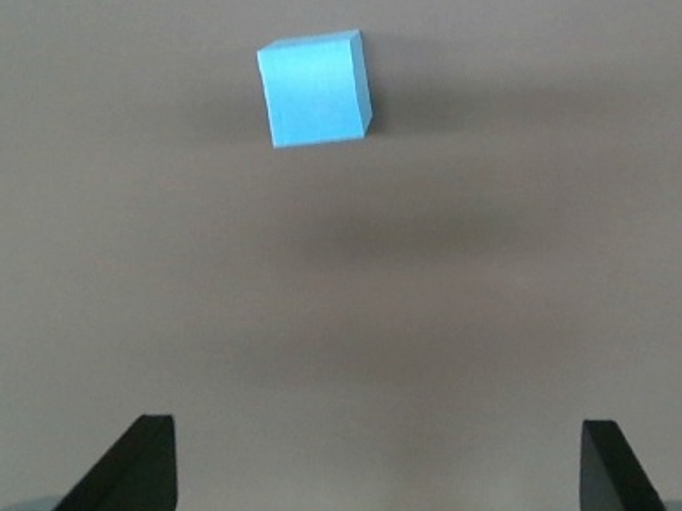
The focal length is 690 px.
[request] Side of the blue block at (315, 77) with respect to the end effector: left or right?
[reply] Left!
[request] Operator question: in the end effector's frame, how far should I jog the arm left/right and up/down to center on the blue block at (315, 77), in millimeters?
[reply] Move 57 mm left and 98 mm up.
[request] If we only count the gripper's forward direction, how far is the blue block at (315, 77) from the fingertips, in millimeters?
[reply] About 267 mm, forward only.
